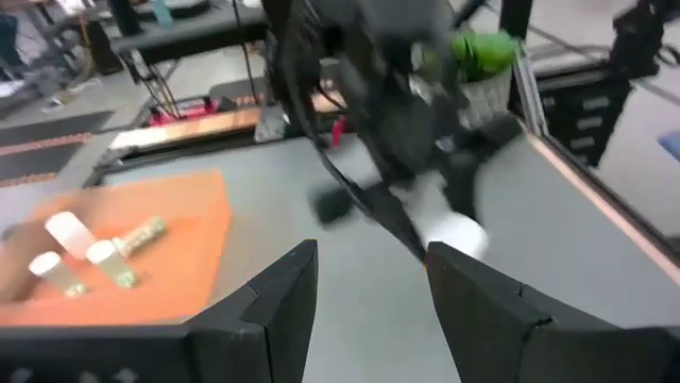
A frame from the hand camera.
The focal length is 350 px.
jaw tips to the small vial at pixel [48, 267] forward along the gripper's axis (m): 0.225
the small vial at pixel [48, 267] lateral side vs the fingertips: left
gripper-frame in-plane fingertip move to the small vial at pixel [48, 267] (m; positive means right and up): (-0.333, -0.146)
